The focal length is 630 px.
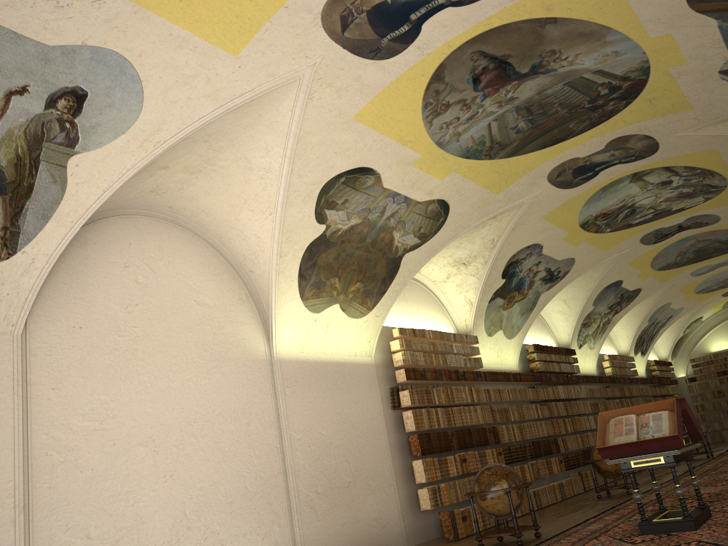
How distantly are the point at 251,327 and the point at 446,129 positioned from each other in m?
5.18

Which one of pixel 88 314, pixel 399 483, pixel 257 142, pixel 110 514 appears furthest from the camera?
pixel 399 483

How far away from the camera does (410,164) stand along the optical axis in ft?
39.6

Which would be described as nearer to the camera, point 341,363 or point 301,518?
point 301,518

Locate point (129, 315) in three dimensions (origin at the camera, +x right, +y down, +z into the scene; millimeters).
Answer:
(-3703, 469, 9965)

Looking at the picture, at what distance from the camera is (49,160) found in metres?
8.08

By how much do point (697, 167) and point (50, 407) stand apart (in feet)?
48.6

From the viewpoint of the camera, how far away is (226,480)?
10.4m

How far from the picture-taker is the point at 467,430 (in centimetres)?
1573

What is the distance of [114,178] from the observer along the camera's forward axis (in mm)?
8773

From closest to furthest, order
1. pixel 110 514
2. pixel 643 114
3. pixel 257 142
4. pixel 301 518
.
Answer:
pixel 110 514, pixel 257 142, pixel 301 518, pixel 643 114

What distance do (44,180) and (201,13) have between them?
2.95 m

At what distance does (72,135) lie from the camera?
26.5 ft

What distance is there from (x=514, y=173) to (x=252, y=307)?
6.41 meters

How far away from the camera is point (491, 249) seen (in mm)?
16681

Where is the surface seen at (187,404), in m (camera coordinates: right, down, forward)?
(-2.89, 1.94, 10.30)

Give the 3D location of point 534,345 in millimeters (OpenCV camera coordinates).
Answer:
(5670, 1975, 20905)

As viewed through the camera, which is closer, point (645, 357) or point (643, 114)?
point (643, 114)

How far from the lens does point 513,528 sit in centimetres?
1170

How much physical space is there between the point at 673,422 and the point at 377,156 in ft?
21.5

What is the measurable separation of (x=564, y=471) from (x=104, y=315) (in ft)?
50.0

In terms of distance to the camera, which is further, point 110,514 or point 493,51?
point 493,51

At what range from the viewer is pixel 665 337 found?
118ft
